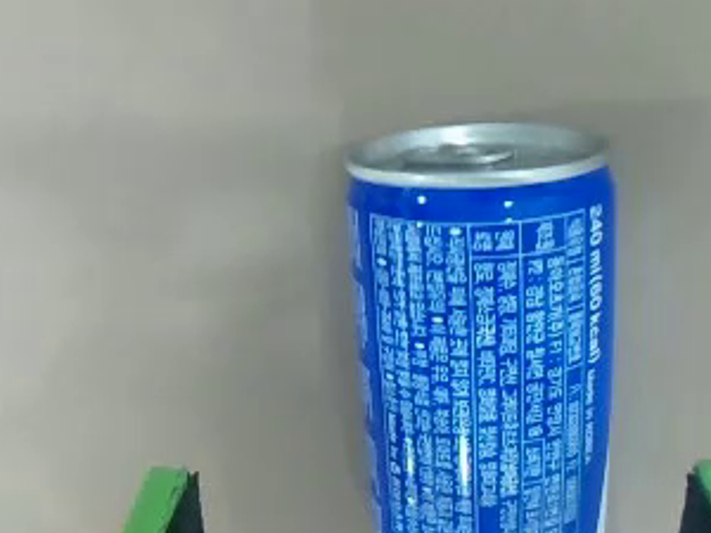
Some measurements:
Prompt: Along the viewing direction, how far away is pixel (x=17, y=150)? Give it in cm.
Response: That's 20.5 cm.

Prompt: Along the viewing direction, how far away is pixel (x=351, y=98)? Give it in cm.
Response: That's 18.6 cm.

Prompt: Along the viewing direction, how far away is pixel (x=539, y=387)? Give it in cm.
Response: That's 15.2 cm.

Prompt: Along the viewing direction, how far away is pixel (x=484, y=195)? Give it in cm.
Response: That's 14.3 cm.

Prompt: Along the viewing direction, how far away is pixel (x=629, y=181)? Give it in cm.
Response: That's 18.0 cm.

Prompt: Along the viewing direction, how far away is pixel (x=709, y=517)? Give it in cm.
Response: That's 11.5 cm.

